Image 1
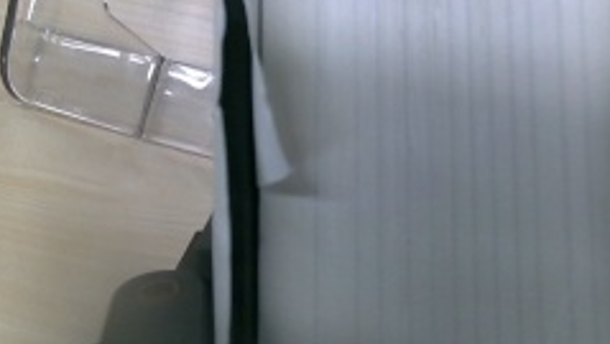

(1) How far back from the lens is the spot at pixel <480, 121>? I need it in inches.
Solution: 2.4 inches
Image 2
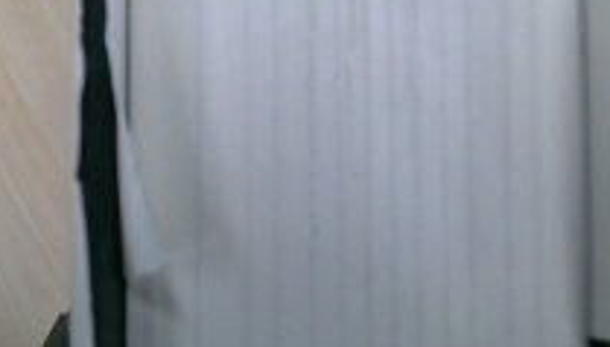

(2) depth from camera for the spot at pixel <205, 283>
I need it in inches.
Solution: 2.4 inches
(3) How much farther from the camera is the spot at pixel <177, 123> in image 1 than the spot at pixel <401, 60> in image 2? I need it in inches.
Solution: 9.7 inches
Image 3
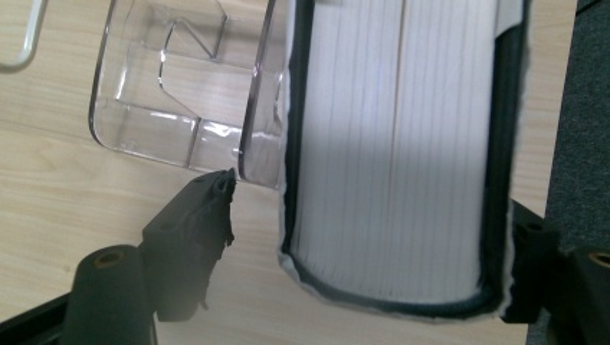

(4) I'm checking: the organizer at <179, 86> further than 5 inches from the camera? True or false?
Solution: true
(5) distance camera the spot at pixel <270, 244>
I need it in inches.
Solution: 10.7 inches
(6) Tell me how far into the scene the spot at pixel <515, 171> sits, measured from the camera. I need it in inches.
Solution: 10.2 inches
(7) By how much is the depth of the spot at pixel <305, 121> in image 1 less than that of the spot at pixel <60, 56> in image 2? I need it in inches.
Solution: 8.8 inches
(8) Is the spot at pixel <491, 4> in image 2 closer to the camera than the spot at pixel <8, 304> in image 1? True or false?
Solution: true
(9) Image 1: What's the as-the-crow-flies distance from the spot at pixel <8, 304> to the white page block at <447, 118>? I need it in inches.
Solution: 12.8 inches
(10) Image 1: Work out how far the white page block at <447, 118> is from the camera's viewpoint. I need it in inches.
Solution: 2.4 inches
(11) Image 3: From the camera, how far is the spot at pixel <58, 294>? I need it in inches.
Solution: 11.1 inches
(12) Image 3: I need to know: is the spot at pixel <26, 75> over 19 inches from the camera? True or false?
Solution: false
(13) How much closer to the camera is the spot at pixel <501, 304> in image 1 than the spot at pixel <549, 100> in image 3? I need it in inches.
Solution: 7.8 inches
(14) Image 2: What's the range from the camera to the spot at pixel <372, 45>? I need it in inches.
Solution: 2.5 inches
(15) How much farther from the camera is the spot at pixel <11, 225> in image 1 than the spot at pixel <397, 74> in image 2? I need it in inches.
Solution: 10.2 inches
